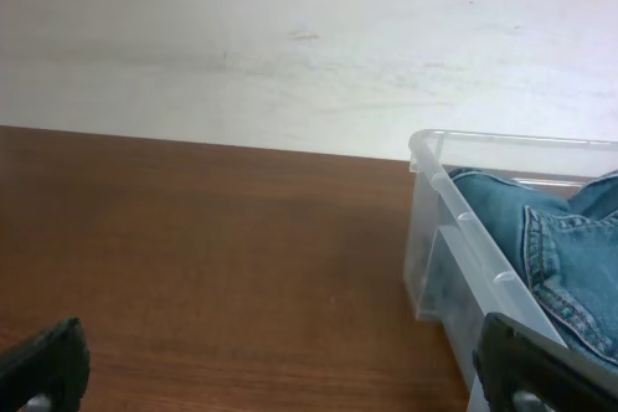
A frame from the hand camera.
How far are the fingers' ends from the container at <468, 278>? 152 millimetres in a straight line.
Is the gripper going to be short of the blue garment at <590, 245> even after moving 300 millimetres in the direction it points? No
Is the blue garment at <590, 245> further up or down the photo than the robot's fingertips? In the photo, the blue garment at <590, 245> appears further up.
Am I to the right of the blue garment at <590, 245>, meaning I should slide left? No
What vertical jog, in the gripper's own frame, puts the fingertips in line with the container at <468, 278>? The gripper should go 61 millimetres down.
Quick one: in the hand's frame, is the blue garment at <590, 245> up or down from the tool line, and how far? It's 76 millimetres down.
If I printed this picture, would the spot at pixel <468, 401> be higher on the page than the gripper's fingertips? No.
